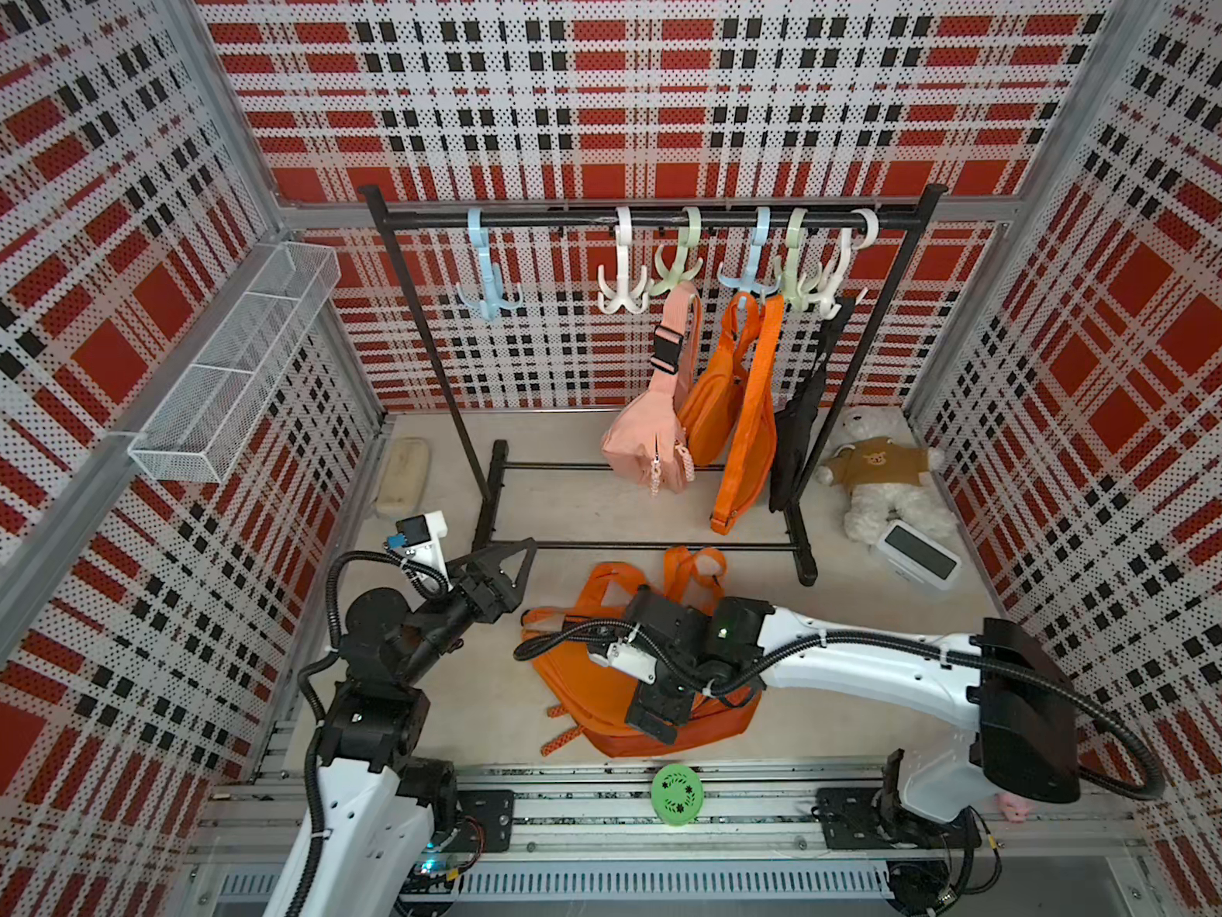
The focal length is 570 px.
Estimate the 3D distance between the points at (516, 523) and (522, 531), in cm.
2.0
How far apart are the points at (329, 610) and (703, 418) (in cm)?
57.9
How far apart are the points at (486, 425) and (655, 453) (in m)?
0.562
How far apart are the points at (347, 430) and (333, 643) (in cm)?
76.2
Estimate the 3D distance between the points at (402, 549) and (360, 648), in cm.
14.3
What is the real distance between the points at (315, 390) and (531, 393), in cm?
42.8
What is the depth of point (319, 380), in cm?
107.0
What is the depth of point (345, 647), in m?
0.518
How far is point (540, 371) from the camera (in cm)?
121.9
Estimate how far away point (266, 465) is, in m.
0.907
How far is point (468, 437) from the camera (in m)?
0.931
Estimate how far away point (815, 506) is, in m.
1.083
